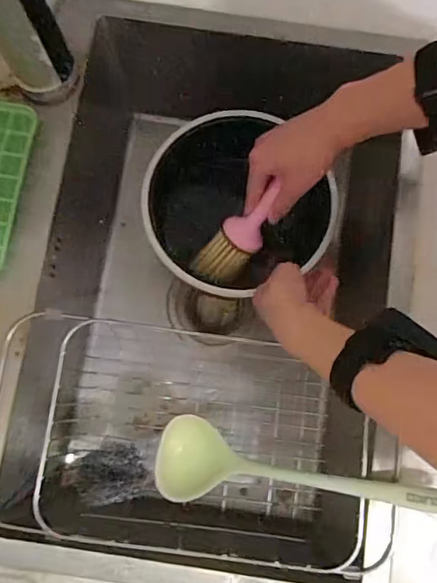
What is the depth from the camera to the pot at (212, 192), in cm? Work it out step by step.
Edges: (139, 203), (339, 203)
Physical span across the view ~ 25.0 cm
Apparent span = 339 - 139 = 200 px
Focal length ~ 510 px
Distance from the camera = focal length * physical span / apparent span = 510 * 25.0 / 200 = 63.8 cm
